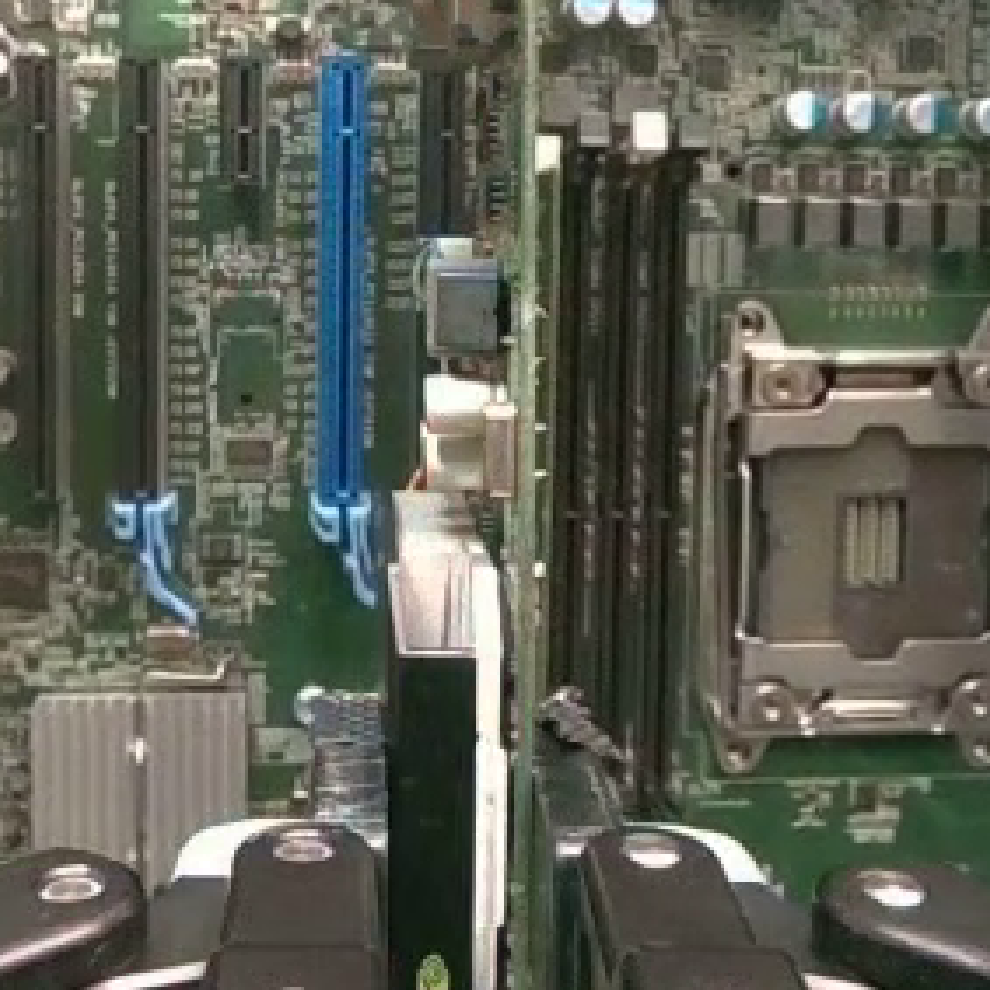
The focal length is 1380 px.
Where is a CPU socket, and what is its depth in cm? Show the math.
Pixel: (869, 477)
Edges: (869, 351), (869, 732)
Span in the image = 732 - 351 = 381 px
Actual span ~ 8.3 cm
Depth = focal length * actual span / span in the image = 1380 * 8.3 / 381 = 30.1 cm
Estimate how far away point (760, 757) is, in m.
0.300
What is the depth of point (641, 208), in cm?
28.6
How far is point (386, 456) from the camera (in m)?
0.288
